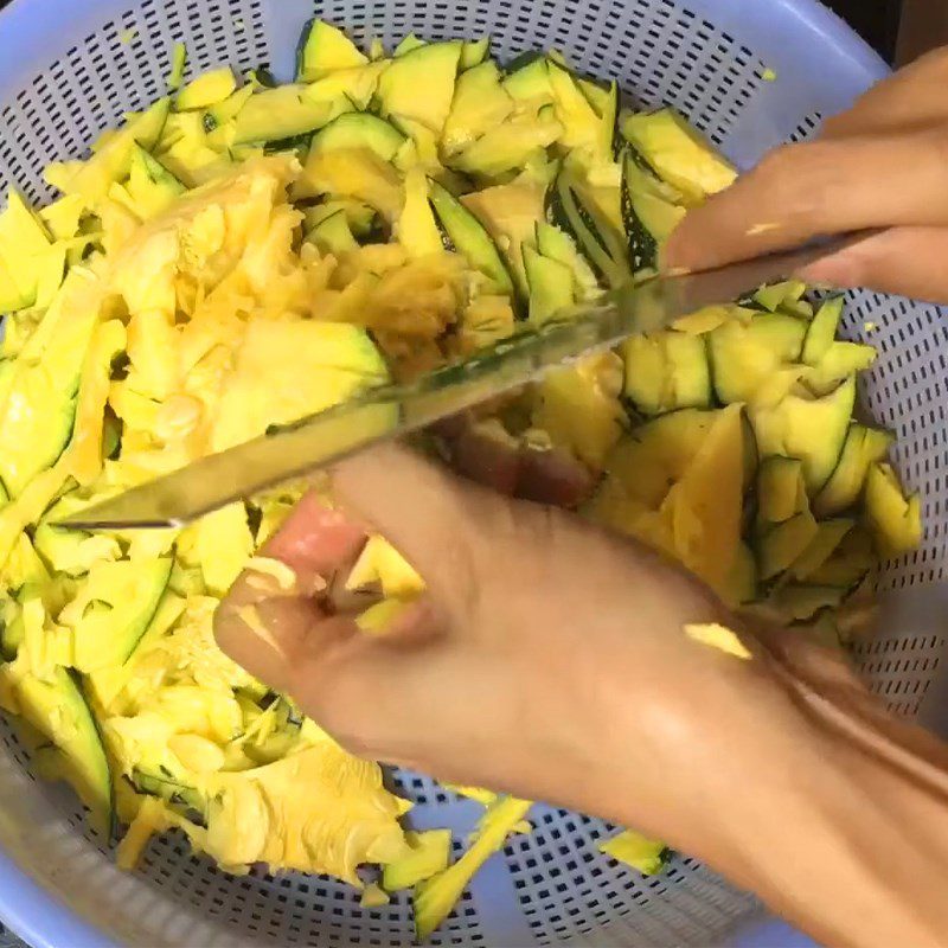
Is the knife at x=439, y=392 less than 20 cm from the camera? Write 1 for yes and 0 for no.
0
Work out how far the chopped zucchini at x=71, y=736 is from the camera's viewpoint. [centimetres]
Depth: 51.5 cm.
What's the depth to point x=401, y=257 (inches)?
Estimated at 21.3 in.
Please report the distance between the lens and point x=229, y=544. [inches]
It's roughly 20.3 in from the lens.
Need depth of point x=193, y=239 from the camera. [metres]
Roughly 0.521 m from the viewpoint.
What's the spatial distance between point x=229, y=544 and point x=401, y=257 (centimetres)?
Around 10.6 cm, point to point.
